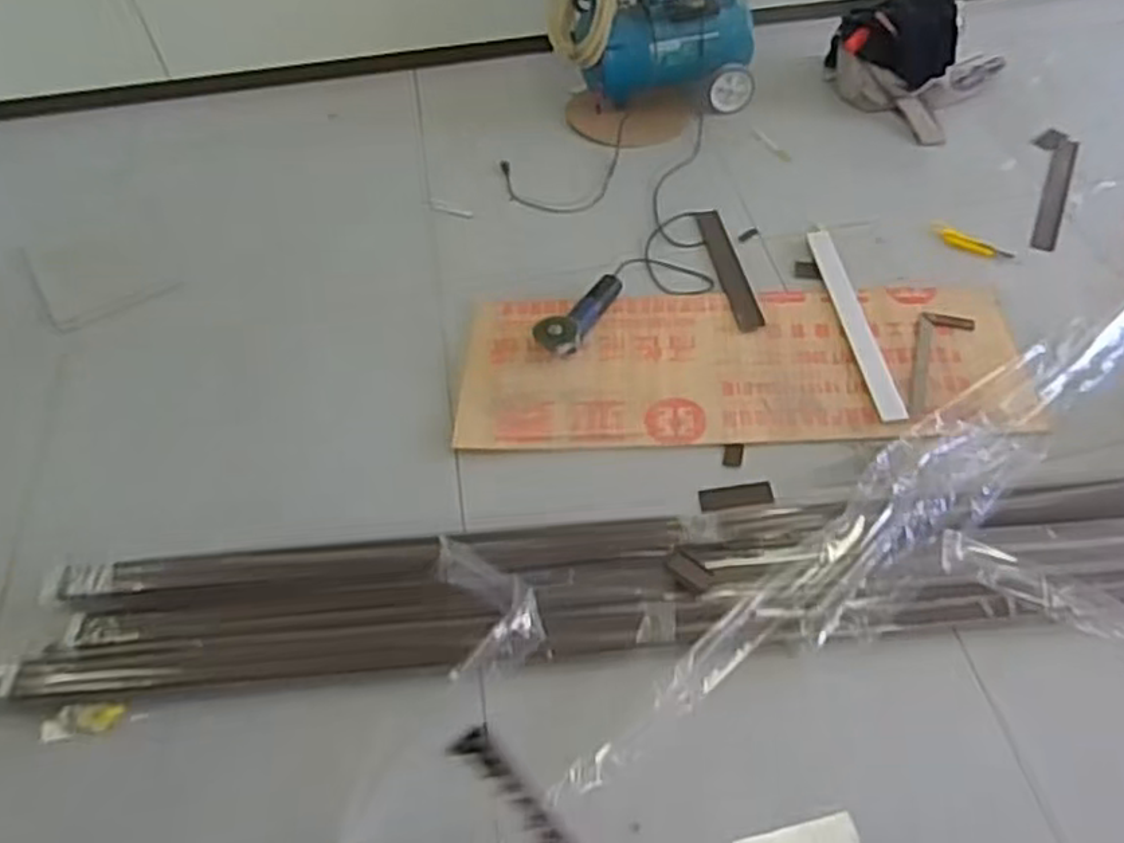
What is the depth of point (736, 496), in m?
1.805
